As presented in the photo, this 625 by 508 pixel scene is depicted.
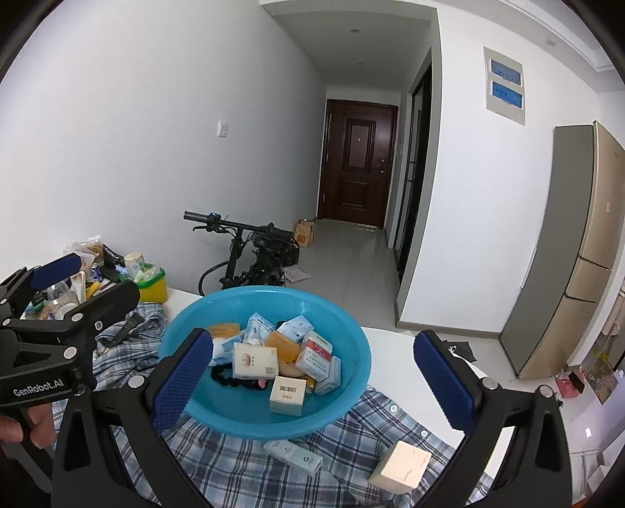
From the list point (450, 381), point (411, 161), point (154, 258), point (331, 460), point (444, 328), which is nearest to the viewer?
point (450, 381)

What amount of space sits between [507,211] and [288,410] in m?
1.670

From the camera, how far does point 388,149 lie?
3.562m

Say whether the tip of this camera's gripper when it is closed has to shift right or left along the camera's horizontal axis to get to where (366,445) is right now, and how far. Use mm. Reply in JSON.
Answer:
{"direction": "right", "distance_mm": 84}

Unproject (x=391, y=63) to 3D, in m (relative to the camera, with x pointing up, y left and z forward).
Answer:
(2.366, -0.956, 2.024)

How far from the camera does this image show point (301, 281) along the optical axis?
2219 mm

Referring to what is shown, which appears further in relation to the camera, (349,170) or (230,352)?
(349,170)

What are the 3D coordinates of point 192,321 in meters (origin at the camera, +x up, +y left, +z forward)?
(-0.113, 0.224, 0.404)

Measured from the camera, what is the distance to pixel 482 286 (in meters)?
1.411

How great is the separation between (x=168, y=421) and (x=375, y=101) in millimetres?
4339

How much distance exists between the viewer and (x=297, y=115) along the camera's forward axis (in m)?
2.352

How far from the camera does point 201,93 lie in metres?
0.919

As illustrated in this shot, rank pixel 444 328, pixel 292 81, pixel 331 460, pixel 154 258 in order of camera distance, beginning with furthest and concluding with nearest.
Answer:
pixel 292 81
pixel 444 328
pixel 154 258
pixel 331 460

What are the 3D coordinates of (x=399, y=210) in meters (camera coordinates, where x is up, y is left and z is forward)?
(0.698, -1.212, 3.089)

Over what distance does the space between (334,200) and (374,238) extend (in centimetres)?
108.3

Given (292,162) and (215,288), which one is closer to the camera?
(215,288)

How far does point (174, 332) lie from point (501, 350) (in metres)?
2.112

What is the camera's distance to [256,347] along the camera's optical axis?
14.94 inches

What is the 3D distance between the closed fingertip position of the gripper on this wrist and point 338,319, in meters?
0.333

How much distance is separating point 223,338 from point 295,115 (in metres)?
2.572

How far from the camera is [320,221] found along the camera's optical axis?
4.216 m

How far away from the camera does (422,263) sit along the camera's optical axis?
1.482 meters

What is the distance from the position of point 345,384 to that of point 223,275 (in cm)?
140.0

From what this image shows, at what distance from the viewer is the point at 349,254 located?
296.1 cm

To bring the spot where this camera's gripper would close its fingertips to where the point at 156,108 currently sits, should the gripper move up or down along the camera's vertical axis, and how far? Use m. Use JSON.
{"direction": "up", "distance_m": 0.672}

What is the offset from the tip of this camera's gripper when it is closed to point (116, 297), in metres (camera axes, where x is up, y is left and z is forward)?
(0.017, 0.107, -0.032)

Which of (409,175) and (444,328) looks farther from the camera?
(409,175)
